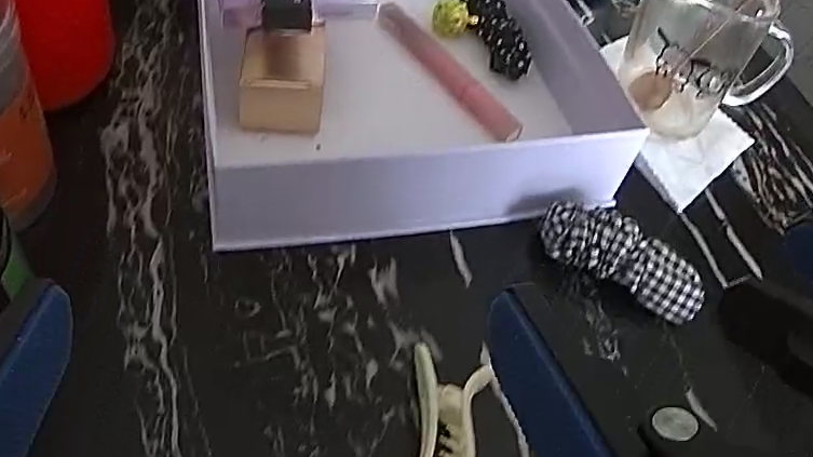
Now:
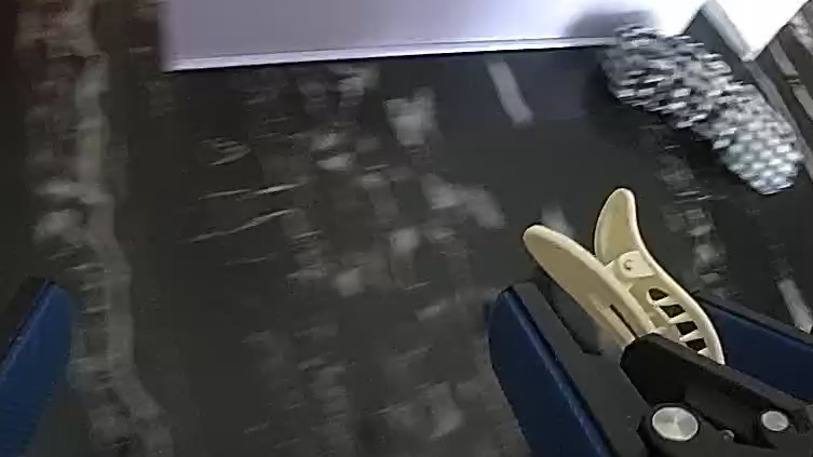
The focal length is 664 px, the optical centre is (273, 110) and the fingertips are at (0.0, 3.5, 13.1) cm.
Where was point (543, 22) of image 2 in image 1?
[489, 205]
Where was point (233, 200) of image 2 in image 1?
[254, 341]
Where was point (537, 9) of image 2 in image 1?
[482, 197]
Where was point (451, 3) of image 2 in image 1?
[414, 200]
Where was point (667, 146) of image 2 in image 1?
[589, 293]
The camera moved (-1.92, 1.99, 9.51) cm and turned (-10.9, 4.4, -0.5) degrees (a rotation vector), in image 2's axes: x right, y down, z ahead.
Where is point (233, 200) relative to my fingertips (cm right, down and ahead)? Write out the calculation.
In image 1: (254, 341)
Lens distortion: small
With the camera's turn undone = (254, 341) rotated by (10.9, -4.4, 0.5) degrees = (203, 207)
Disparity in x = 203 - 233 = -30 px
Pixels from centre = 203 - 273 = -70 px
Depth = (focal length × move right - pixels from centre × move ahead) / disparity = (664 × (-1.92) - (-70) × 9.51) / (-30) = (-1274.88 - (-665.7)) / (-30) = -609.18 / (-30) = 20.3 cm
Right of the camera = (x - centre x) × depth / focal length = (233 - 273) × 20.3 / 664 = -1.2 cm
Down from the camera = (y - centre y) × depth / focal length = (200 - 110) × 20.3 / 664 = 2.8 cm
Offset = (right, down, depth) - fingertips = (-1.2, 2.8, 20.3) - (0.0, 3.5, 13.1) = (-1.2, -0.7, 7.2) cm
Between the fingers? no
